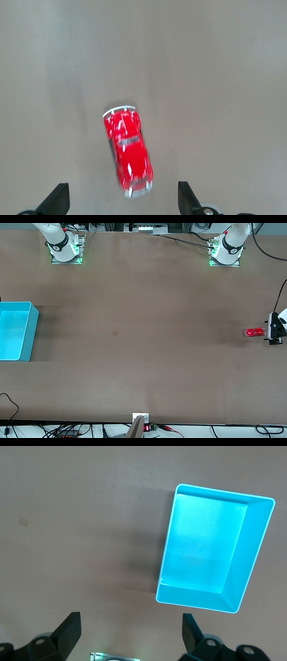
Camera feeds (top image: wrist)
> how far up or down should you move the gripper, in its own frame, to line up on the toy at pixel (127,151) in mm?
up 14 millimeters
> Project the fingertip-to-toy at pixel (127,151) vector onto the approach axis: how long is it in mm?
63 millimeters
